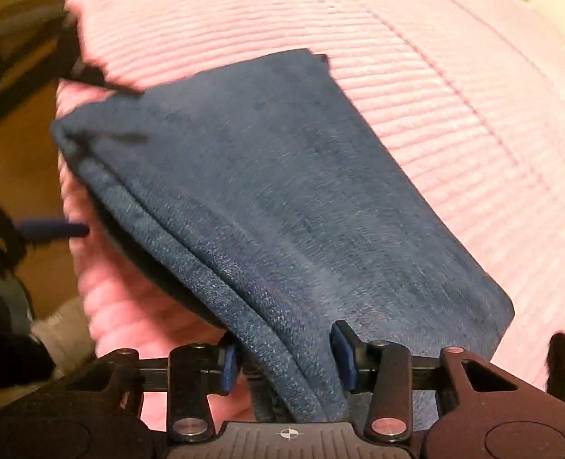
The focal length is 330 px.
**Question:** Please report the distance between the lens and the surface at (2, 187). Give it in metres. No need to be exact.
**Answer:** 0.86

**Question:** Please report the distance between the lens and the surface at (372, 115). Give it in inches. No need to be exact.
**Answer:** 13

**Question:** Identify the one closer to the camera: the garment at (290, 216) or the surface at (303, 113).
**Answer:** garment at (290, 216)

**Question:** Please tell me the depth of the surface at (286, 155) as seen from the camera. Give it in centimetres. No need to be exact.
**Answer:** 23

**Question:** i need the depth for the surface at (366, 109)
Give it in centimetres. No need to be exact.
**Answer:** 33

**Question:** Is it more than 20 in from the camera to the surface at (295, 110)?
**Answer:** no

